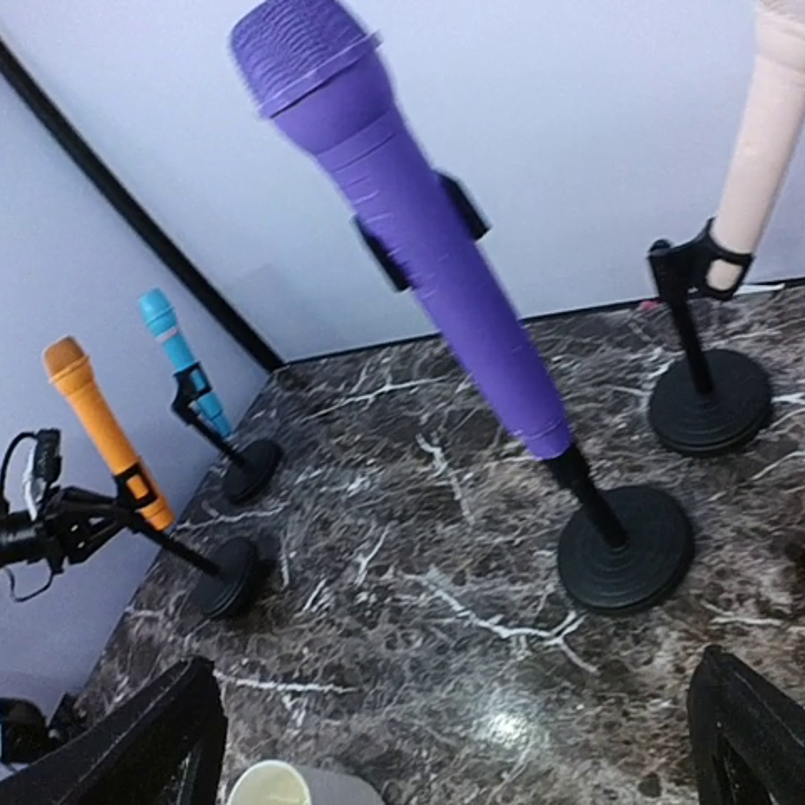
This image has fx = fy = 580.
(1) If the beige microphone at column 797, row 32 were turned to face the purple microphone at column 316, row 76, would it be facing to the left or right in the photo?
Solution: left
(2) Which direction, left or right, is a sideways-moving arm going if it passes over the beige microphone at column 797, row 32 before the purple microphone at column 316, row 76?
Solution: left
